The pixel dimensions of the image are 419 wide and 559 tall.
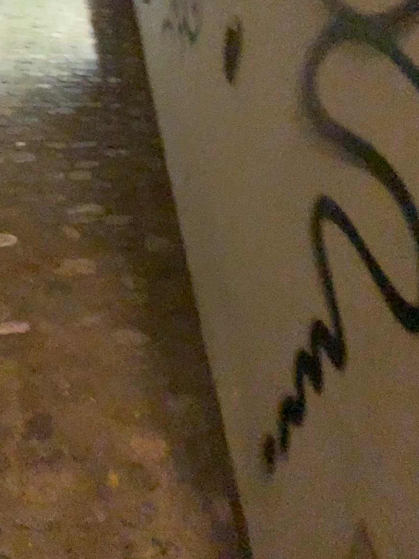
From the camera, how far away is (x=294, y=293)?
3.86 feet

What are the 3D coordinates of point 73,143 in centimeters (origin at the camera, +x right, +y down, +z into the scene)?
(-49, -49, 271)

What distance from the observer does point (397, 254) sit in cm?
79

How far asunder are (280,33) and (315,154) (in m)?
0.34

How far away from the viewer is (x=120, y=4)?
4229mm

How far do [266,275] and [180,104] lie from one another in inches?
51.4

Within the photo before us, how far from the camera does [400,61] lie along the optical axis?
31.5 inches

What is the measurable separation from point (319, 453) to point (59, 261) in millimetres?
1218

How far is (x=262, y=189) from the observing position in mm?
1432

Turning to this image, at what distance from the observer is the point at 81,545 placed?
4.46 feet

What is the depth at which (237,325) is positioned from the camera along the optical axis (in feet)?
5.37

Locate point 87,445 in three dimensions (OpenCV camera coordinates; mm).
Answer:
(-246, 336, 1548)

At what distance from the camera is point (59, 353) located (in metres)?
1.77

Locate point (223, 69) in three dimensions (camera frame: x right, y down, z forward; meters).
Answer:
(0.03, -0.51, 1.81)

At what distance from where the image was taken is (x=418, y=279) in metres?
0.73

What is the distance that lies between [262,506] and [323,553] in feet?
1.25
